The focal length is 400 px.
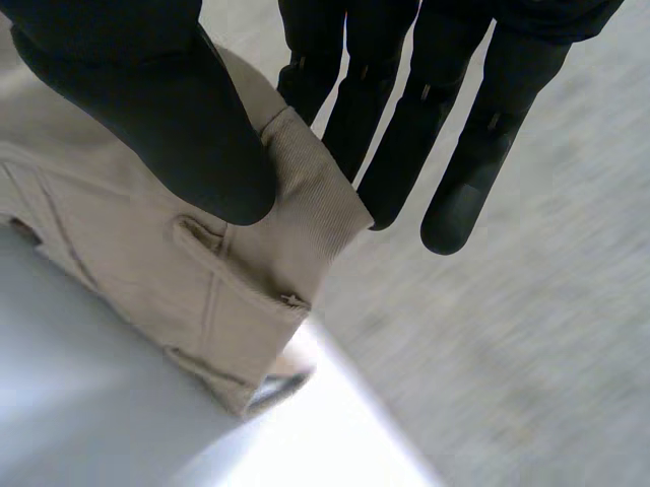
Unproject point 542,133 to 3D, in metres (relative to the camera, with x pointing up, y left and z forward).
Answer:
(0.145, -0.300, 0.537)

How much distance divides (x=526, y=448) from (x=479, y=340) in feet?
0.461

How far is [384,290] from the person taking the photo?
551 millimetres

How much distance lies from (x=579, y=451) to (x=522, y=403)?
8.4 cm

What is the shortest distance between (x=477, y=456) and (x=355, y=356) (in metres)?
0.192

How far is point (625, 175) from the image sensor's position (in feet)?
1.655

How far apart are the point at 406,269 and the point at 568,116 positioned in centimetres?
30.0

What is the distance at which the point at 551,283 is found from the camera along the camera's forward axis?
503mm

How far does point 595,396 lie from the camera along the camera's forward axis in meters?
0.483

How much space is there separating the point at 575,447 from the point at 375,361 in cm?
25.9

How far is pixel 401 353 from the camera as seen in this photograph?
536 mm

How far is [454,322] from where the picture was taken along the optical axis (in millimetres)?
522

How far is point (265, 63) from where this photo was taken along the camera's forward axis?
2.003 feet

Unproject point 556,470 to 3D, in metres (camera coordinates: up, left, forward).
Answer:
(-0.280, -0.286, 0.482)

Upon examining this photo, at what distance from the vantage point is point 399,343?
53.7 cm

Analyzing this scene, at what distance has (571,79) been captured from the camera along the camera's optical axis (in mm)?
540

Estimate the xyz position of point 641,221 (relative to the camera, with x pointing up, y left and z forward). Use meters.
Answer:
(0.023, -0.394, 0.487)

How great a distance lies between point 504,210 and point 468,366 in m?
0.209
